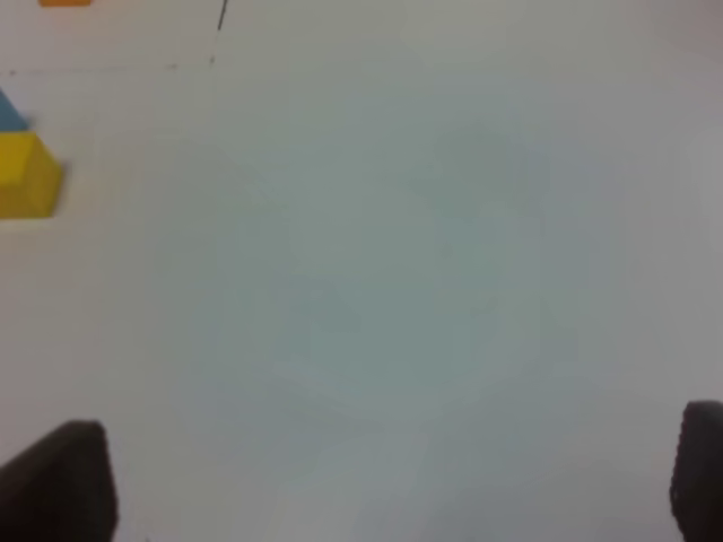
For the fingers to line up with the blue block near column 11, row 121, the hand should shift 20 cm to the left.
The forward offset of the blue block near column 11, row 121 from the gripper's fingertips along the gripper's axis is 32 cm.
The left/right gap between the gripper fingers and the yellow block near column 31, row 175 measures 18 cm to the left.
